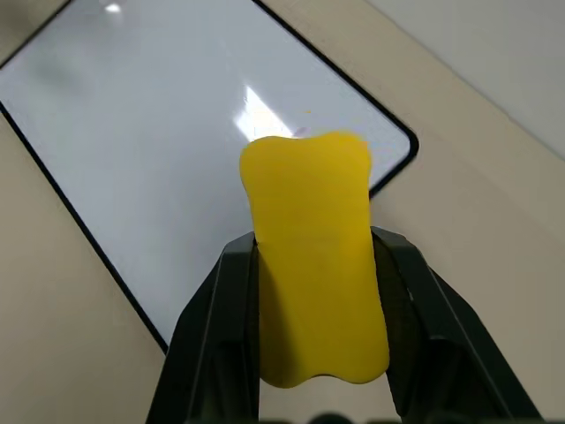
Input: What's the distance to point column 248, row 174 from the camera position?
Output: 9.4cm
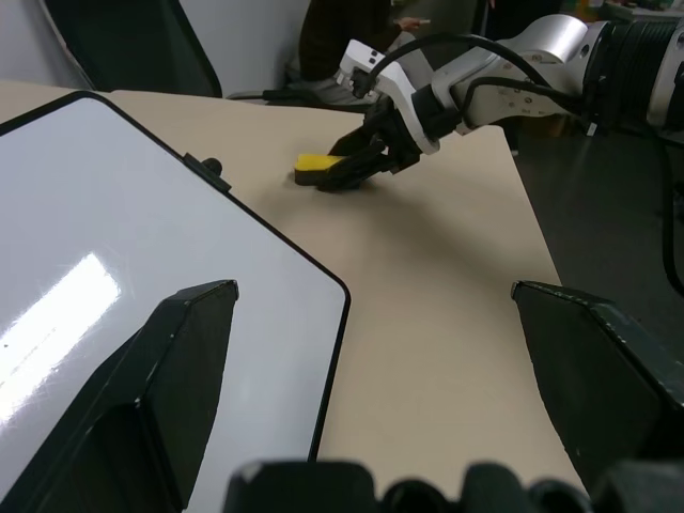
Input: What's the distance to point column 330, row 354 from the camera position?
Output: 26.5cm
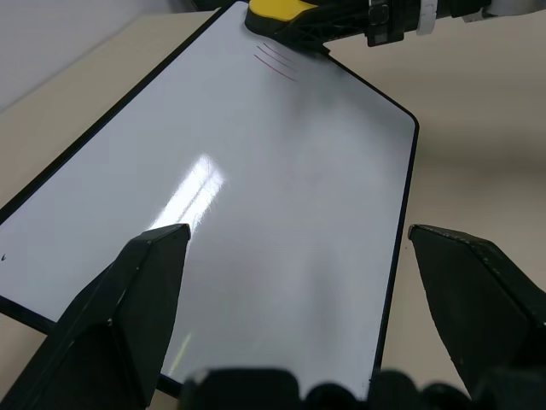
Input: What's the distance to point column 65, row 314 from the camera position?
Output: 6.0cm
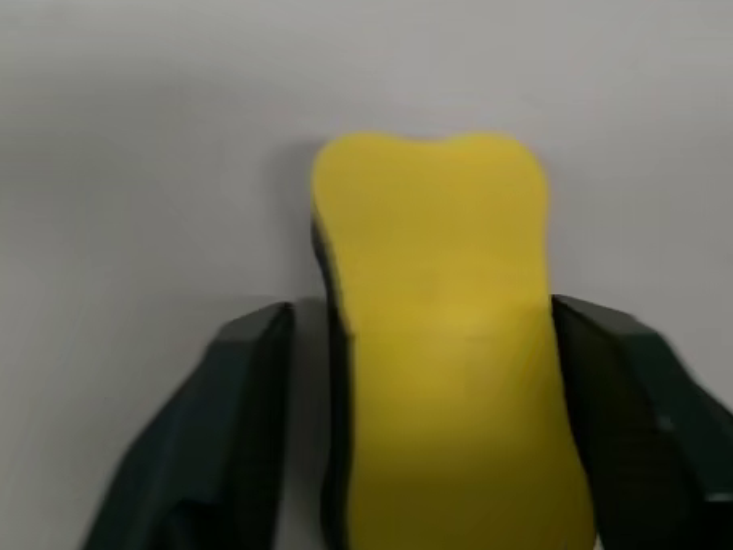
Input: What's the distance to point column 655, row 370 from the camera position?
Output: 7.3cm
